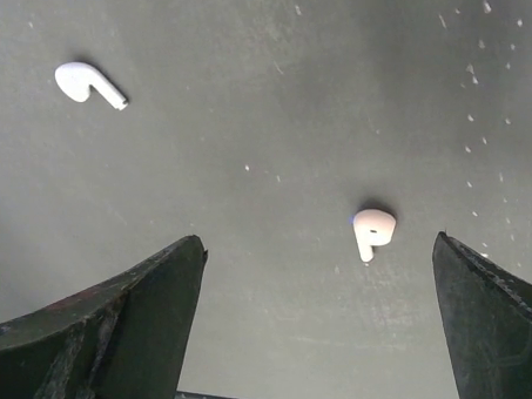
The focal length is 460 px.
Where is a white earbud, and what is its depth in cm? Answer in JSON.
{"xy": [372, 224], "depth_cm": 19.5}
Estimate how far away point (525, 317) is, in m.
0.083
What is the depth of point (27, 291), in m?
0.362
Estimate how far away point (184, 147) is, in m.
0.219
